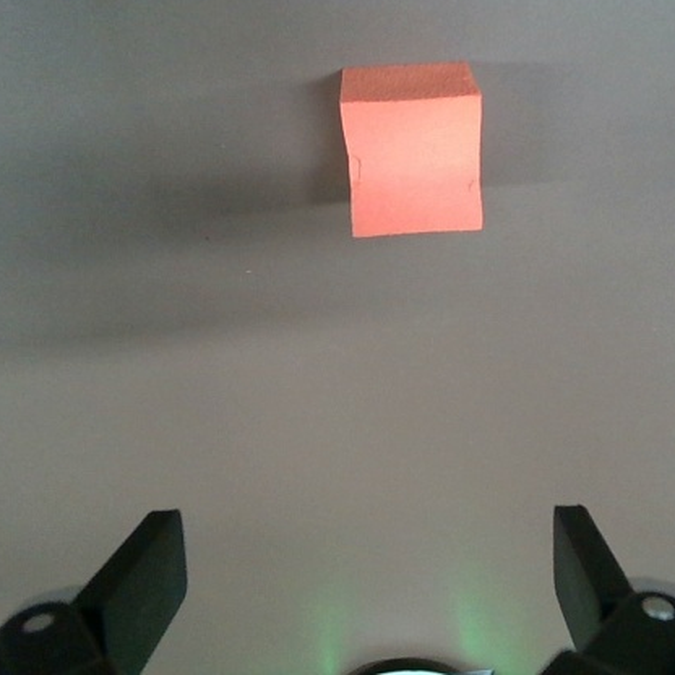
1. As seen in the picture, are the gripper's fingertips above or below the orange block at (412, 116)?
In the picture, the gripper's fingertips are below the orange block at (412, 116).
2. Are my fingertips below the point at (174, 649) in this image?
No.
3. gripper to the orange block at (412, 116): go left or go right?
The answer is right.
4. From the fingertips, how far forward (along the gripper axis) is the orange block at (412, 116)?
11.5cm from the fingertips.
